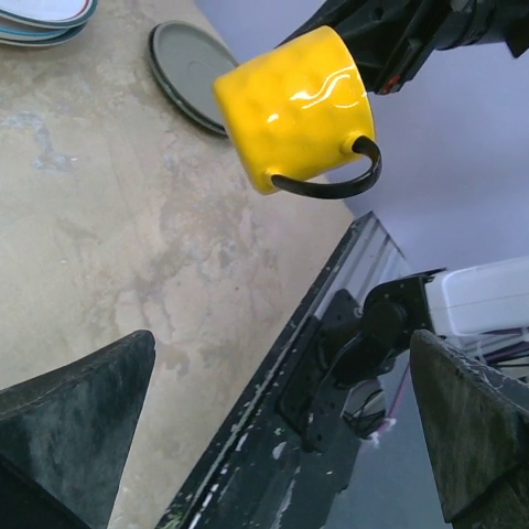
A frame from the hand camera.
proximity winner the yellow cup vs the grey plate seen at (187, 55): the yellow cup
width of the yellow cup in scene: 8.4 cm
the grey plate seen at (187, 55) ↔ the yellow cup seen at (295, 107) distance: 31.3 cm
